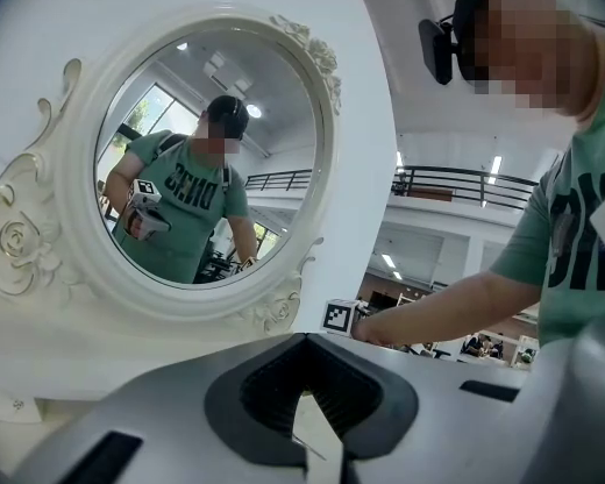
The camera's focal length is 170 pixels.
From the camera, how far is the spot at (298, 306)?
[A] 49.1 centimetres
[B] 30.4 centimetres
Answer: A
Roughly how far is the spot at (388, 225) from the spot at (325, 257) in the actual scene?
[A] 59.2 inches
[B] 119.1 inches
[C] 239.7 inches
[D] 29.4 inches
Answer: B
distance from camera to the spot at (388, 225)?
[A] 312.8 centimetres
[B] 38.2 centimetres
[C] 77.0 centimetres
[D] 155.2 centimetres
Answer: A
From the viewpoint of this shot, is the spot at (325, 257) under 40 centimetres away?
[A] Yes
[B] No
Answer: B
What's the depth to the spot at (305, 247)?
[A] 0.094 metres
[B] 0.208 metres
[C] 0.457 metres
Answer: C
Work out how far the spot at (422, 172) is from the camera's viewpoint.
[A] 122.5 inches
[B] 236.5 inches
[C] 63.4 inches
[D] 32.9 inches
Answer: A
